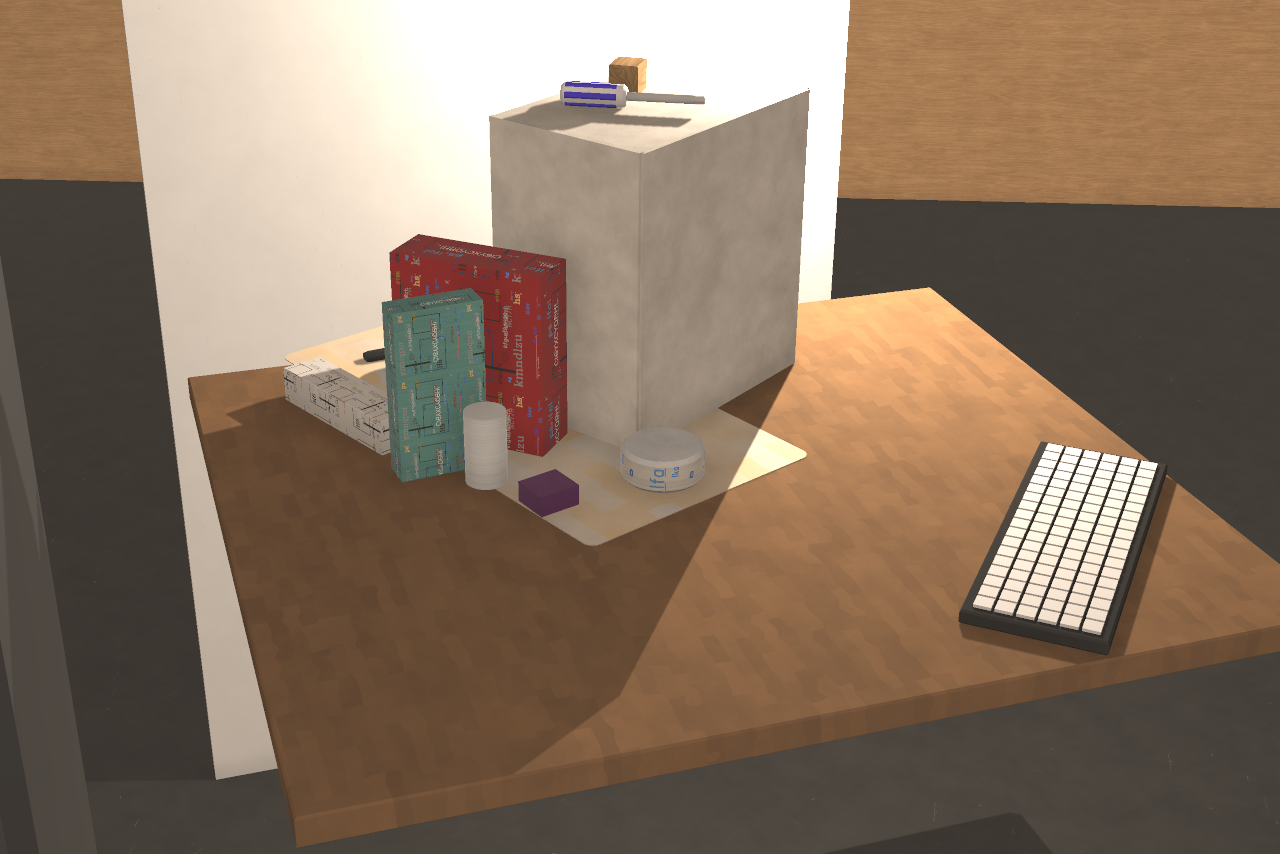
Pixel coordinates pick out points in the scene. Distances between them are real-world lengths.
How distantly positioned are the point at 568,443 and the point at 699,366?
163mm

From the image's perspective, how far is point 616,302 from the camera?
1.766 metres

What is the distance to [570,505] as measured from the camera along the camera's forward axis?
67.65 inches

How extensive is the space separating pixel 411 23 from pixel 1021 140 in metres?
3.007

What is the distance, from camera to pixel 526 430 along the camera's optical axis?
1.807 m

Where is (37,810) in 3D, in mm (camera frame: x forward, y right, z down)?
(1271, -437, 278)

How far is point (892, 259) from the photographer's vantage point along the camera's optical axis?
4.549 m

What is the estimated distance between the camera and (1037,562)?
5.283 ft

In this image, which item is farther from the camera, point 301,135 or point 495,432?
point 301,135

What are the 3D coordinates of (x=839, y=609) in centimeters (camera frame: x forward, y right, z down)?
(156.1, 17.8, 16.2)

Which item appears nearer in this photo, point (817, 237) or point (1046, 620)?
point (1046, 620)

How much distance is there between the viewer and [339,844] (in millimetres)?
2477

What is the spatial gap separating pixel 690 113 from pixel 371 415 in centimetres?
45.2

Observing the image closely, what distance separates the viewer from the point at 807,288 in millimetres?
2563

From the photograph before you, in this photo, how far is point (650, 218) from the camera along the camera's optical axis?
171.8cm

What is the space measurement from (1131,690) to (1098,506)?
123.7cm

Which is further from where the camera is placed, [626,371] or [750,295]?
[750,295]

